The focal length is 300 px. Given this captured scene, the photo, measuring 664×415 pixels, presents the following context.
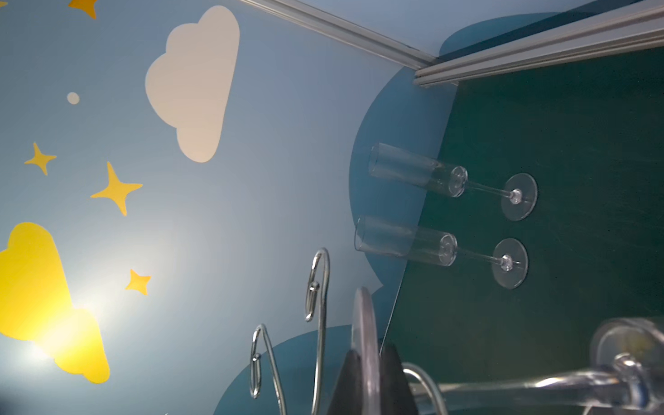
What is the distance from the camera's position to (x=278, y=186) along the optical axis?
0.763m

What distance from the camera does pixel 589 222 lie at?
1.104 ft

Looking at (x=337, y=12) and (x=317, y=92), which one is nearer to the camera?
(x=337, y=12)

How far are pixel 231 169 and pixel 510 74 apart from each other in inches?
24.12

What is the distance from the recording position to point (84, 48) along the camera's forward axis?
0.642 meters

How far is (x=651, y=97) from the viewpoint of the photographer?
287mm

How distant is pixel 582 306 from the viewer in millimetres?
331

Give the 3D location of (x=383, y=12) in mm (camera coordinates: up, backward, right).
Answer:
(342, -547, 99)

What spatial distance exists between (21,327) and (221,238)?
1.498 feet

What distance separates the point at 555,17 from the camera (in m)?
0.358

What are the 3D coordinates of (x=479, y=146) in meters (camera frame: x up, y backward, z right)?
(0.112, -0.563, 0.290)

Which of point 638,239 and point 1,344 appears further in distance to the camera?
point 1,344

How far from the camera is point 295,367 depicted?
906 mm

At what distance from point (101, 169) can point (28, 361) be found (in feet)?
1.506

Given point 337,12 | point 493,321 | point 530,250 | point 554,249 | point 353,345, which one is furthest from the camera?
point 337,12

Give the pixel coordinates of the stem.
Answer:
(514, 391)

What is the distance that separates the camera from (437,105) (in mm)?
757

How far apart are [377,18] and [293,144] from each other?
31.6 centimetres
